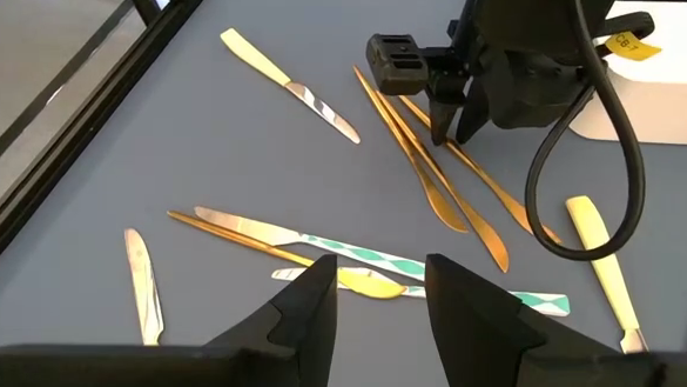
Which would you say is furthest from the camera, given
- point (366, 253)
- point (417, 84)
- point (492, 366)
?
point (366, 253)

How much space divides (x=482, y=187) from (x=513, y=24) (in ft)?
0.576

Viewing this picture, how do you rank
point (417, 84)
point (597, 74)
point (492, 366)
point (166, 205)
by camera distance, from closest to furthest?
point (492, 366), point (597, 74), point (417, 84), point (166, 205)

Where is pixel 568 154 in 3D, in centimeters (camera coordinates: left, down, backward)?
(-21.1, -3.6, -35.4)

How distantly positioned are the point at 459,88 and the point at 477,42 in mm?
38

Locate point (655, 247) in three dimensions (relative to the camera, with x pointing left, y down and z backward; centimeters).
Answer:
(-25.6, 4.4, -30.6)

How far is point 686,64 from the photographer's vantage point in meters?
0.297

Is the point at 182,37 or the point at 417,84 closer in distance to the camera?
the point at 417,84

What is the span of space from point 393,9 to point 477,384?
0.474 meters

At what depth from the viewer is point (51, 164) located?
0.356 metres

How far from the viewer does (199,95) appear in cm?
41.2

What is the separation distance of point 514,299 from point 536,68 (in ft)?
0.713

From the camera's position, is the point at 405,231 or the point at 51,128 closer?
the point at 405,231

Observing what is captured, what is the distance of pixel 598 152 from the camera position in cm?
35.4

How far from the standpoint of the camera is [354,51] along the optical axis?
1.426 feet

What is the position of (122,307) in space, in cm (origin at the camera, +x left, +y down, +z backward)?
(17.8, 9.2, -30.2)

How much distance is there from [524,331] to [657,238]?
338 millimetres

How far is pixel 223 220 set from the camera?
1.099 ft

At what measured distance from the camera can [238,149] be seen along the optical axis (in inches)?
14.69

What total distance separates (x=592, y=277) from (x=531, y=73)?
17.1cm

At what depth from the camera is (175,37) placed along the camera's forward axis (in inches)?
18.20

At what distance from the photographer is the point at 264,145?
0.374 m

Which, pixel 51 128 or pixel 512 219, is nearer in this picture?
pixel 512 219
